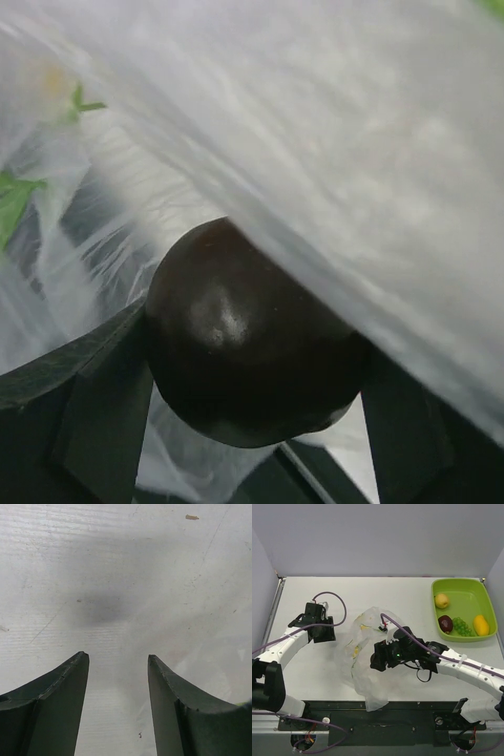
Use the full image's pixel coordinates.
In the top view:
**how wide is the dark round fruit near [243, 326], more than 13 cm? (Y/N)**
N

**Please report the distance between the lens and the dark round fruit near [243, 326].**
11.1 cm

